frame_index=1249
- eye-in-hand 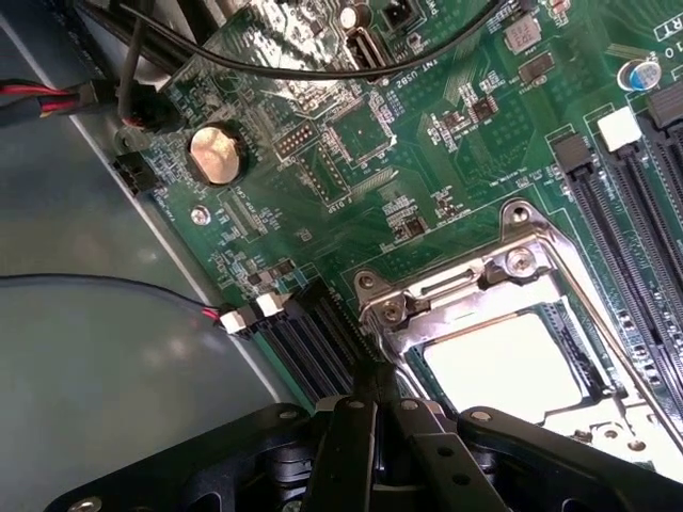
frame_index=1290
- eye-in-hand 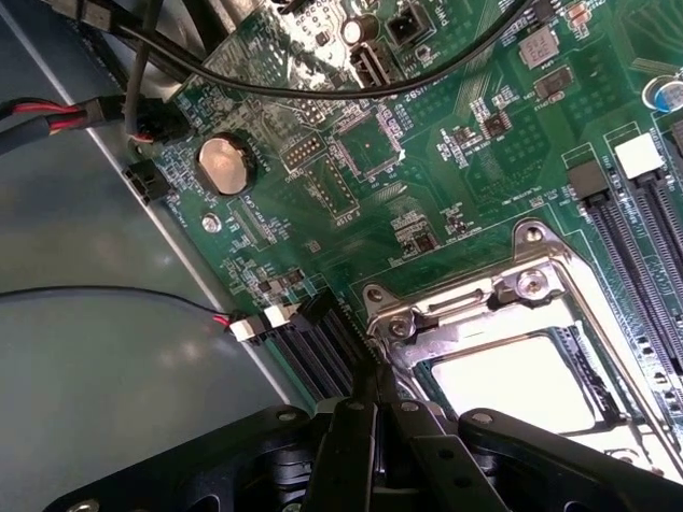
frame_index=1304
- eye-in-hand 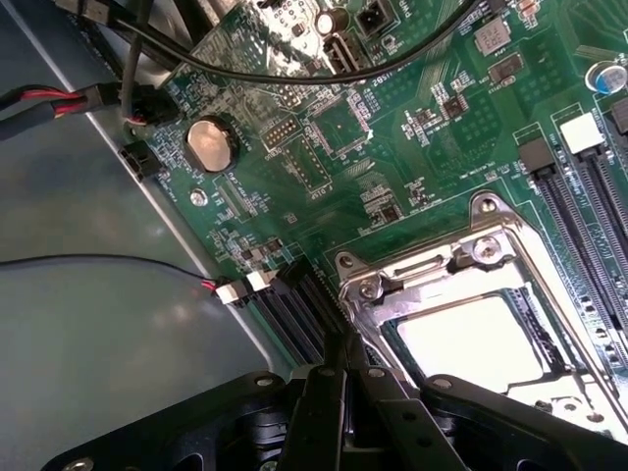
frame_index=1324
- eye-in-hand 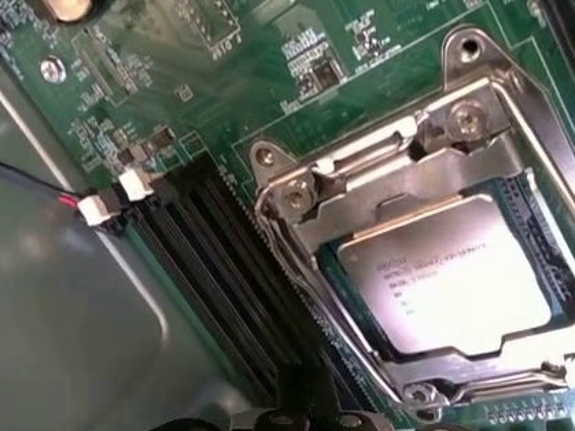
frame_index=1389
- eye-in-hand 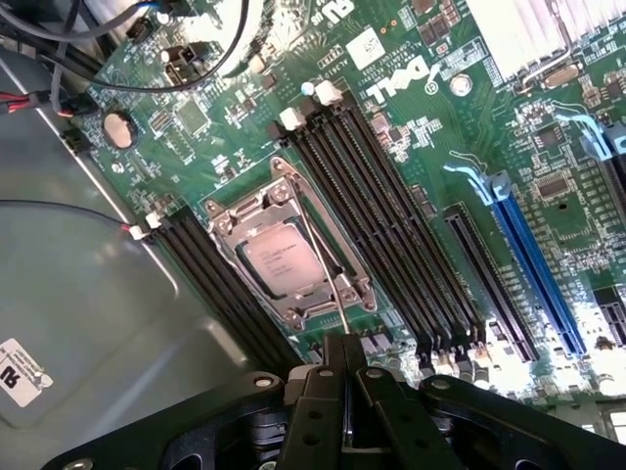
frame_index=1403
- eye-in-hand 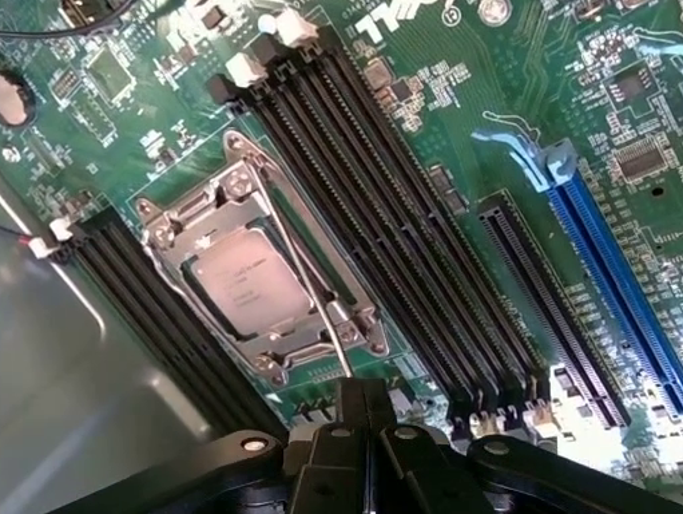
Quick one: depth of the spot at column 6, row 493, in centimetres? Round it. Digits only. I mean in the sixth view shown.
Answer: 20
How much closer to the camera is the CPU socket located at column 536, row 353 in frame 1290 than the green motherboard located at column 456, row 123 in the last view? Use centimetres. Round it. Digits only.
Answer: 3
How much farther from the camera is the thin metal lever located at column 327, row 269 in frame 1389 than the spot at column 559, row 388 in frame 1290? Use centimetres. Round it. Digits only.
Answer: 8
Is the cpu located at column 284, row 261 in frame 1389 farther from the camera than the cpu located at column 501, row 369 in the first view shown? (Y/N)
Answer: Y.
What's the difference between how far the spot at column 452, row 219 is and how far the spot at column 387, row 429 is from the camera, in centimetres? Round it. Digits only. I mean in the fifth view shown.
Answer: 9
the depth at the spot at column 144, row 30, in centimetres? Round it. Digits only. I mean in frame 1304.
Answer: 10
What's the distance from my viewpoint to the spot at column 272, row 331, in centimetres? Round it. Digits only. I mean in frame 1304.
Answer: 19
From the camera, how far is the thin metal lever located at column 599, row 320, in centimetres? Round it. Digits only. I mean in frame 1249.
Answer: 13
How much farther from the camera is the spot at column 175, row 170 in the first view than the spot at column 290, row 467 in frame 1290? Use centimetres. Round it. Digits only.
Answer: 6
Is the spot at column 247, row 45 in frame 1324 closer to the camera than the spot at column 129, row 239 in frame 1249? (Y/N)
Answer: Y.
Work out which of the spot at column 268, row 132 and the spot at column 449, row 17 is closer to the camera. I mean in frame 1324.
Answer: spot at column 449, row 17
